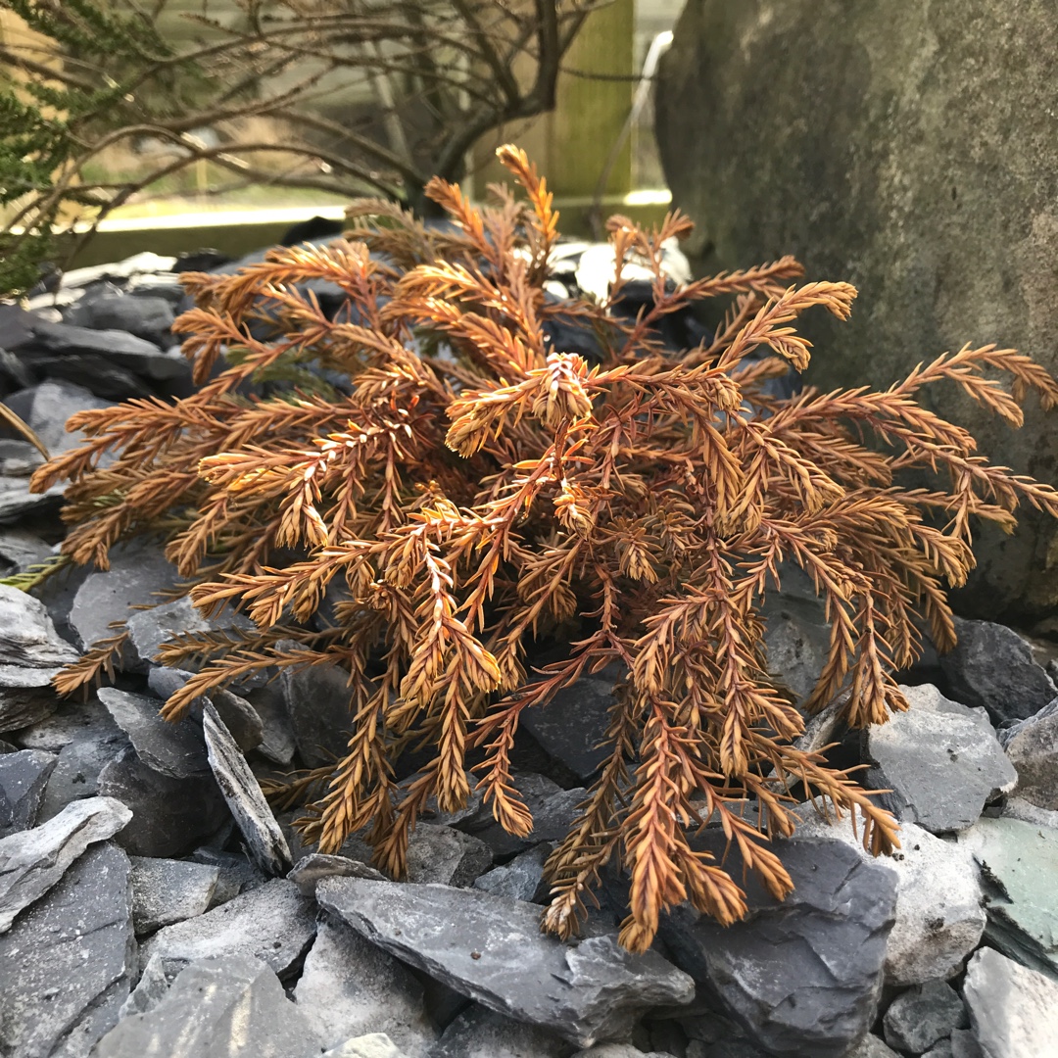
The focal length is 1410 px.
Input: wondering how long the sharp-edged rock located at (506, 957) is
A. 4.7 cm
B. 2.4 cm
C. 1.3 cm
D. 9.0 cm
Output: D
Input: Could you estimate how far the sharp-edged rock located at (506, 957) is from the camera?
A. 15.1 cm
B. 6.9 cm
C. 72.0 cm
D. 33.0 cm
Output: D
